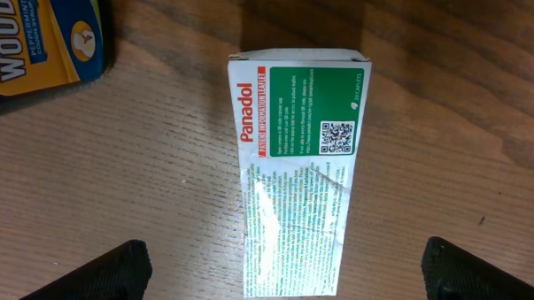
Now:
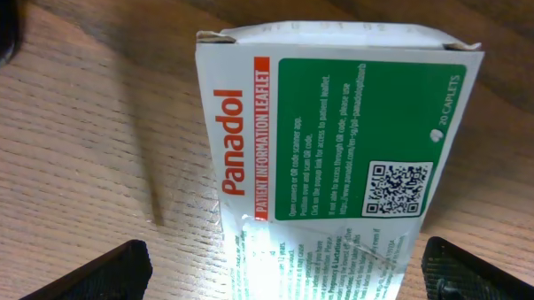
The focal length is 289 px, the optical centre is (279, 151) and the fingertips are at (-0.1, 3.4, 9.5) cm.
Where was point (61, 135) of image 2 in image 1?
[130, 121]
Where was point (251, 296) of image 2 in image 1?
[256, 209]
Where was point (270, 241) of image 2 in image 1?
[268, 170]
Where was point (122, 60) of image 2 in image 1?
[176, 72]
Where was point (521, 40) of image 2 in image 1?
[412, 56]
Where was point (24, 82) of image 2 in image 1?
[111, 87]
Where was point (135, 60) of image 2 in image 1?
[183, 72]
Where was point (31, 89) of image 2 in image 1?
[115, 91]
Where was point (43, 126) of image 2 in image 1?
[119, 115]
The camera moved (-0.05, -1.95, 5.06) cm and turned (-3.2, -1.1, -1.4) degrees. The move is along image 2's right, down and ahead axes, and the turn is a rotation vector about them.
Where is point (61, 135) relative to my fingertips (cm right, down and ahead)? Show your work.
In image 1: (130, 121)
Lens distortion: small
With the camera's turn undone = (130, 121) rotated by (3.2, 1.1, 1.4) degrees = (137, 101)
Disparity in x = 137 - 61 = 76 px
Pixels from centre = 137 - 279 = -142 px
Depth = (focal length * move right - pixels from centre * move ahead) / disparity = (289 * (-0.05) - (-142) * 5.06) / 76 = (-14.45 - (-718.52)) / 76 = 704.07 / 76 = 9.3 cm
Right of the camera = (x - centre x) * depth / focal length = (61 - 279) * 9.3 / 289 = -7.0 cm
Down from the camera = (y - centre y) * depth / focal length = (135 - 151) * 9.3 / 289 = -0.5 cm
From the fingertips = (right, down, depth) - fingertips = (-7.0, -0.5, 9.3) - (-0.1, 3.4, 9.5) = (-6.9, -3.9, -0.2) cm
If I closed now, would that point be between the fingertips? no
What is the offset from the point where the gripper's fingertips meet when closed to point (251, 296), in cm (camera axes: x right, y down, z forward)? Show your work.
In image 1: (256, 209)
Lens distortion: small
With the camera's turn undone = (256, 209) rotated by (3.2, 1.1, 1.4) degrees = (261, 192)
Disparity in y = 192 - 296 = -104 px
Pixels from centre = 192 - 151 = 41 px
Depth = (focal length * move down - pixels from centre * move ahead) / disparity = (289 * (-1.95) - 41 * 5.06) / (-104) = (-563.55 - 207.46) / (-104) = -771.01 / (-104) = 7.4 cm
Right of the camera = (x - centre x) * depth / focal length = (251 - 279) * 7.4 / 289 = -0.7 cm
Down from the camera = (y - centre y) * depth / focal length = (296 - 151) * 7.4 / 289 = 3.7 cm
From the fingertips = (right, down, depth) - fingertips = (-0.7, 3.7, 7.4) - (-0.1, 3.4, 9.5) = (-0.6, 0.3, -2.1) cm
If I closed now, would that point be between the fingertips? yes
